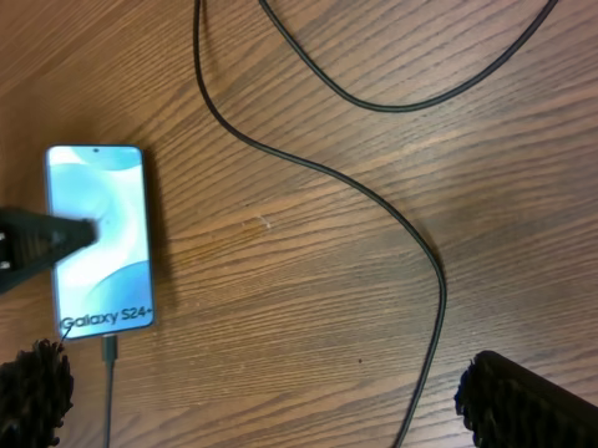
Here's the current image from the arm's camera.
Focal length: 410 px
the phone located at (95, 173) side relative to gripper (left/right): left
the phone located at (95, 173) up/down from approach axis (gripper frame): 3 cm down
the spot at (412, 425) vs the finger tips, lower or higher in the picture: lower
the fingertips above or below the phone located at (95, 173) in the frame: below
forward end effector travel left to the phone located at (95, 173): 25 cm
